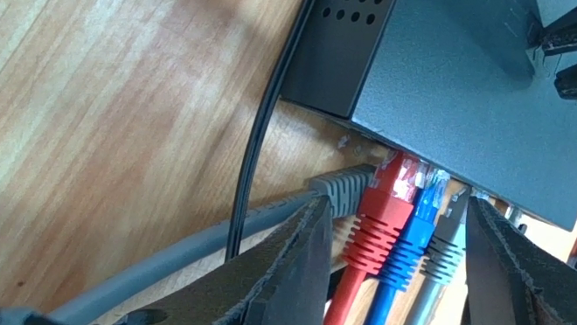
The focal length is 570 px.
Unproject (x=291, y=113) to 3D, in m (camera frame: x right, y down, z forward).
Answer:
(0.001, -0.013, 0.147)

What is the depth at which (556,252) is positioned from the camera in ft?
0.950

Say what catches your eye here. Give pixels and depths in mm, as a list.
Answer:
- red plug (376, 223): 154 mm

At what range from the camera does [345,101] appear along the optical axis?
12.4cm

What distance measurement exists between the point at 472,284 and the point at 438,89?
4.9 centimetres

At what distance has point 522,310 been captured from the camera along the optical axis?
0.253 ft

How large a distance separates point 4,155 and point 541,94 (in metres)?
0.149

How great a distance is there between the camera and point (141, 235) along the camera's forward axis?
0.131 metres

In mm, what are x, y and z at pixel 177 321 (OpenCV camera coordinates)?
(-13, 20, 75)

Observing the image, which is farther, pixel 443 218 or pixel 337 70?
pixel 443 218

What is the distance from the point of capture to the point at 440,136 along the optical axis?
0.145 m

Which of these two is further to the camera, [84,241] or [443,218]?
[443,218]

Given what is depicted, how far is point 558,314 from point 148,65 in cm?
9.0

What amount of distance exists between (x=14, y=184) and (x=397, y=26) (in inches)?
3.17

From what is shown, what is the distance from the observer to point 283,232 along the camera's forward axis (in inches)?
4.64

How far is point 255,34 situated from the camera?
134 millimetres

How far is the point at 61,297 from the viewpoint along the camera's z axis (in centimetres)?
12.4

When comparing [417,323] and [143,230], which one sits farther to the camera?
[417,323]
